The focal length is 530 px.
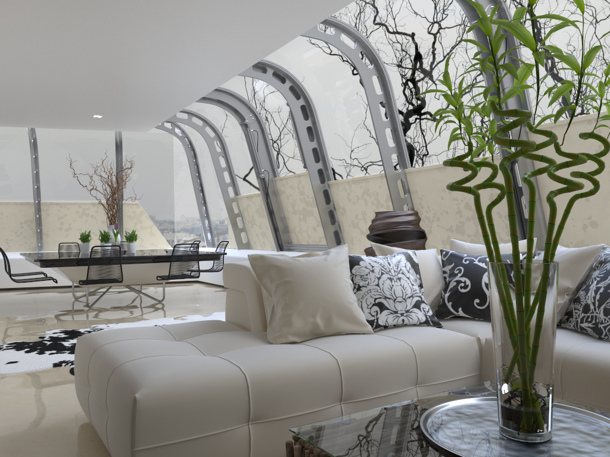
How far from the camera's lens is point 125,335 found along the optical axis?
2870 mm

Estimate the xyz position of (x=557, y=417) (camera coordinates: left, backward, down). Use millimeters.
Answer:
(-820, -1717, 615)

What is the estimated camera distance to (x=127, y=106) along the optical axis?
7639 mm

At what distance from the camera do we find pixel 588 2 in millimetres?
3921

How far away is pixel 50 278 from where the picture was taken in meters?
7.07

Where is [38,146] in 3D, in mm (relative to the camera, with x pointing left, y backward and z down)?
(5162, -10230, -1598)

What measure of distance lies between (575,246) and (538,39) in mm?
1765

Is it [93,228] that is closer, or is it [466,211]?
[466,211]

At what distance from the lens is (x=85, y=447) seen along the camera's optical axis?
8.46 ft

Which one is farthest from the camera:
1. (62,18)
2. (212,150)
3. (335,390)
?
(212,150)

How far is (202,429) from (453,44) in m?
4.29

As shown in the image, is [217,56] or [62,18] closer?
[62,18]

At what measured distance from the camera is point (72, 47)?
5235 mm

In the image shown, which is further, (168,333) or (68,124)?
(68,124)

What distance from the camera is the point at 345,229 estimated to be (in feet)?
23.9

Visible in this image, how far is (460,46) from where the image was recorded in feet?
16.2

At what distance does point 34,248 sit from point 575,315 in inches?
411

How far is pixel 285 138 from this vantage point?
7997 millimetres

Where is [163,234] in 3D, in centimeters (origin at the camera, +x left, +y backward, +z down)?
(306, -1142, 12)

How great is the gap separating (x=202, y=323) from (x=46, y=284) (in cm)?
835

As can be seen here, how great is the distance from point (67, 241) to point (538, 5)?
9640 millimetres

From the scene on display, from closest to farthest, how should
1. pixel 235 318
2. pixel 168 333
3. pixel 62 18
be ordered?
pixel 168 333 < pixel 235 318 < pixel 62 18

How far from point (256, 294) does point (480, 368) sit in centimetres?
131
